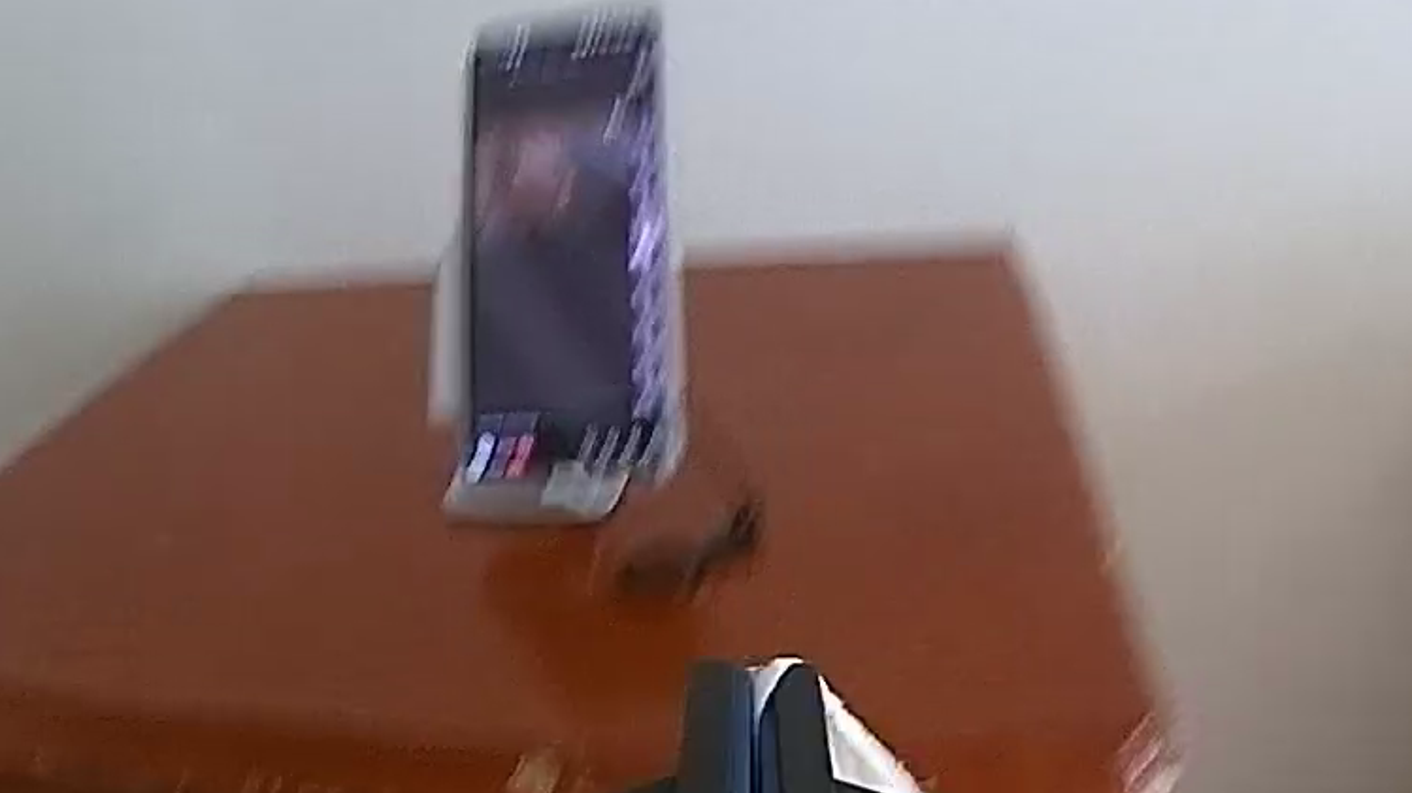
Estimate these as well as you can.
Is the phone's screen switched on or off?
The phone's screen is switched on.
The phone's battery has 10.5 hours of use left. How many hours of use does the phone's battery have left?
The phone's battery has 10.5 hours of use left.
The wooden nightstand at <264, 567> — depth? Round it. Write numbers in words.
Thirty-eight centimetres.
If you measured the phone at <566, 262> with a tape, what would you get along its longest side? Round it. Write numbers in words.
Eighteen centimetres.
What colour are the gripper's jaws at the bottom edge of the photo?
The gripper's jaws are black.
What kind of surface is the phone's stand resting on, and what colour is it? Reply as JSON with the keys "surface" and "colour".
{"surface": "tabletop", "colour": "reddish brown"}
